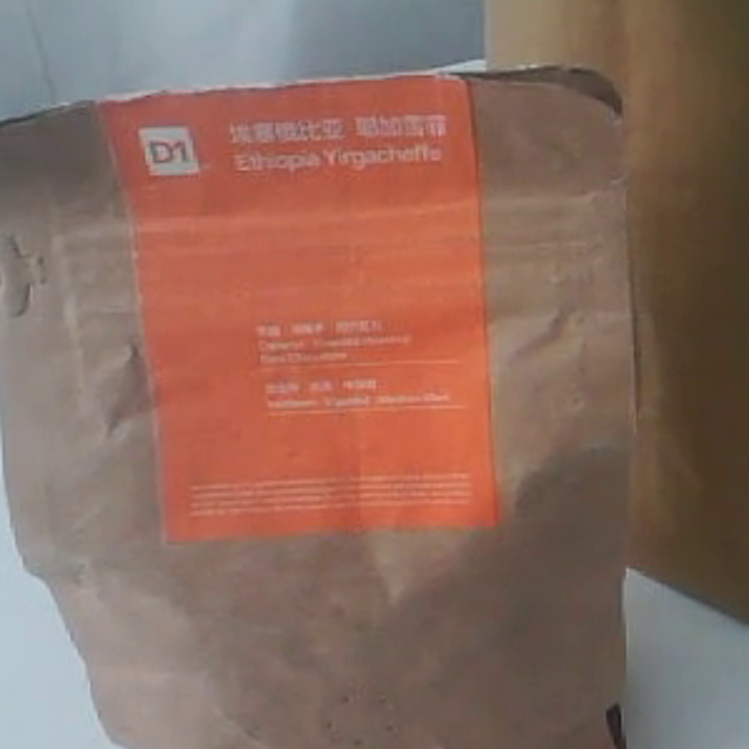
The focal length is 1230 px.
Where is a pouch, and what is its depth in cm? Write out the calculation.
Location: (309, 432)
Endpoints: (9, 495), (629, 451)
Apparent span = √((629 − 9)² + (495 − 451)²) = 622 px
Real span ≈ 12.1 cm
Distance from the camera = focal length × real span / apparent span = 1230 × 12.1 / 622 = 23.9 cm
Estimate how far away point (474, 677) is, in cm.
26.4
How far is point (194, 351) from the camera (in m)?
0.234
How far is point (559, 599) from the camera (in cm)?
25.9
